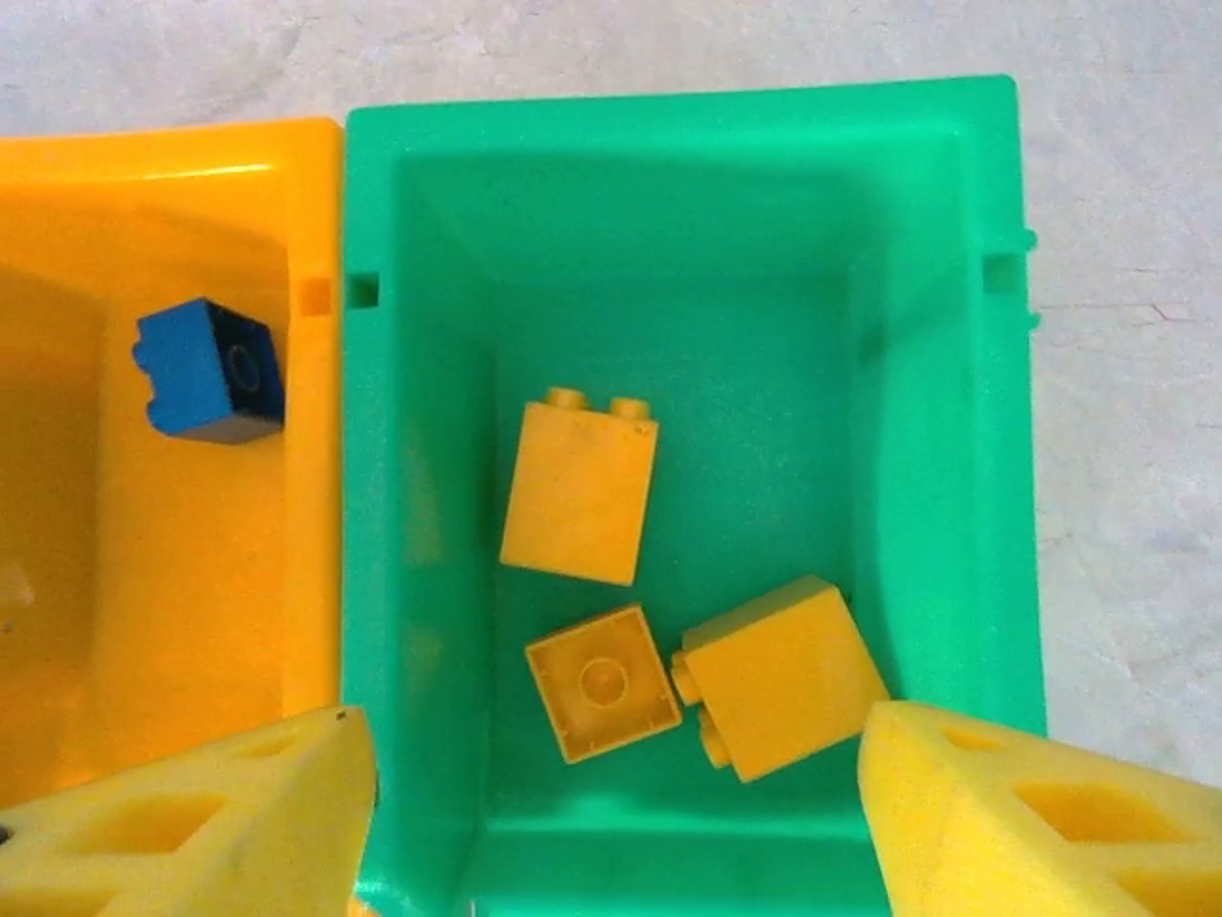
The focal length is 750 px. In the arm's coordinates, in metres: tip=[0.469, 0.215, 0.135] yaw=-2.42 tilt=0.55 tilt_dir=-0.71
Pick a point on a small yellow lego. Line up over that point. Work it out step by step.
Small yellow lego: pixel (600, 677)
Spot straight below the gripper: (646, 631)
Gap right in the picture ≈ -0.011 m
Gap up in the picture ≈ -0.011 m
Picture right, in the arm's axes = (cos(yaw), sin(yaw)) = (cos(-2.42), sin(-2.42)) = (-0.751, -0.661)
Picture up, in the arm's axes = (-sin(yaw), cos(yaw)) = (0.661, -0.751)
Move = gap right · picture right + gap up · picture up = -0.011 · (-0.751, -0.661) + (-0.011) · (0.661, -0.751) = (0.001, 0.016) m
New position = tip + move = (0.469, 0.215) + (0.001, 0.016) = (0.470, 0.231) m
Length of the move = √(0.001² + 0.016²) = 0.016 m
Lined up before moving (within 0.02 m)? 0.016 < 0.02, so yes
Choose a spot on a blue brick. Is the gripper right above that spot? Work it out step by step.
Blue brick: pixel (205, 354)
Spot straight below the gripper: (646, 631)
Gap right in the picture ≈ -0.108 m
Gap up in the picture ≈ 0.071 m
Picture right, in the arm's axes = (cos(yaw), sin(yaw)) = (cos(-2.42), sin(-2.42)) = (-0.751, -0.661)
Picture up, in the arm's axes = (-sin(yaw), cos(yaw)) = (0.661, -0.751)
Move = gap right · picture right + gap up · picture up = -0.108 · (-0.751, -0.661) + 0.071 · (0.661, -0.751) = (0.128, 0.018) m
New position = tip + move = (0.469, 0.215) + (0.128, 0.018) = (0.597, 0.233) m
Length of the move = √(0.128² + 0.018²) = 0.129 m
Lined up (within 0.02 m)? 0.129 ≥ 0.02, so no
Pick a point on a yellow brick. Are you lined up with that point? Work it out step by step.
Yellow brick: pixel (583, 472)
Spot straight below the gripper: (646, 631)
Gap right in the picture ≈ -0.012 m
Gap up in the picture ≈ 0.039 m
Picture right, in the arm's axes = (cos(yaw), sin(yaw)) = (cos(-2.42), sin(-2.42)) = (-0.751, -0.661)
Picture up, in the arm's axes = (-sin(yaw), cos(yaw)) = (0.661, -0.751)
Move = gap right · picture right + gap up · picture up = -0.012 · (-0.751, -0.661) + 0.039 · (0.661, -0.751) = (0.035, -0.021) m
New position = tip + move = (0.469, 0.215) + (0.035, -0.021) = (0.504, 0.194) m
Length of the move = √(0.035² + (-0.021)²) = 0.041 m
Lined up (within 0.02 m)? 0.041 ≥ 0.02, so no
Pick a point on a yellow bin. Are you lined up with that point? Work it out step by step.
Yellow bin: pixel (172, 564)
Spot straight below the gripper: (646, 631)
Gap right in the picture ≈ -0.137 m
Gap up in the picture ≈ 0.017 m
Picture right, in the arm's axes = (cos(yaw), sin(yaw)) = (cos(-2.42), sin(-2.42)) = (-0.751, -0.661)
Picture up, in the arm's axes = (-sin(yaw), cos(yaw)) = (0.661, -0.751)
Move = gap right · picture right + gap up · picture up = -0.137 · (-0.751, -0.661) + 0.017 · (0.661, -0.751) = (0.114, 0.078) m
New position = tip + move = (0.469, 0.215) + (0.114, 0.078) = (0.583, 0.293) m
Length of the move = √(0.114² + 0.078²) = 0.138 m
Lined up (within 0.02 m)? 0.138 ≥ 0.02, so no
